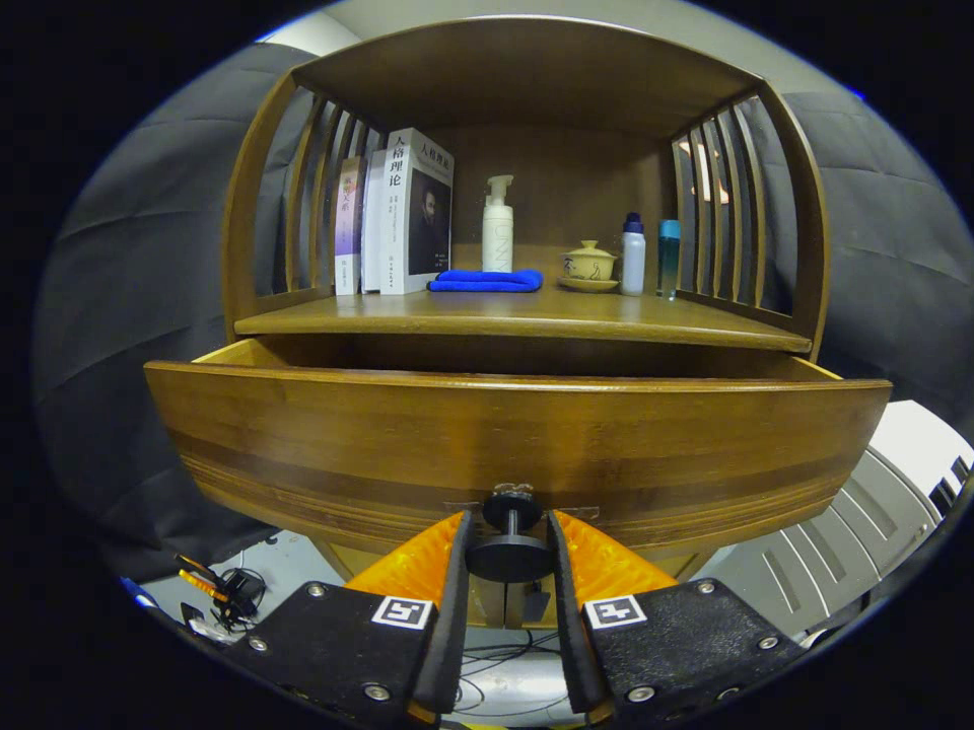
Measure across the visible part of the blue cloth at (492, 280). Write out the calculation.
True size ≈ 14.0 cm
Edge pixels: (434, 280), (542, 280)
Apparent size = 542 − 434 = 108 px
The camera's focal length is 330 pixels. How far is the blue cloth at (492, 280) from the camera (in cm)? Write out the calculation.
Distance from the camera = focal length × true size ÷ apparent size = 330 × 14.0 ÷ 108 = 42.8 cm
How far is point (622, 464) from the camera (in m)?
0.133
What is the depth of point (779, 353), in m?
0.223
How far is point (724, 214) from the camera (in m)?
0.331
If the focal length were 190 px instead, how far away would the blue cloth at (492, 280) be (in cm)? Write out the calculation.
Distance from the camera = focal length × true size ÷ apparent size = 190 × 14.0 ÷ 108 = 24.6 cm
